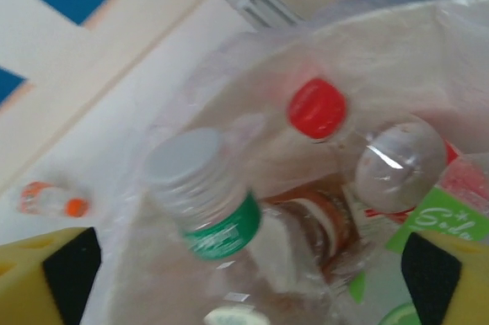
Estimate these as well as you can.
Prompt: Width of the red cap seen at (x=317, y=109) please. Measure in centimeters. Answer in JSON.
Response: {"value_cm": 3.0}

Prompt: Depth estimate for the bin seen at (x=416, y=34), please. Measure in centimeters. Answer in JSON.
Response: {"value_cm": 14.9}

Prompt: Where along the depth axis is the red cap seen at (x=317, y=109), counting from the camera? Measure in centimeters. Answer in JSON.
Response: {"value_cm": 17.0}

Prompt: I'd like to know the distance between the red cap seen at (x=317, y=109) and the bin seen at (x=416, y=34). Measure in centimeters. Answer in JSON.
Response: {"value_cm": 5.6}

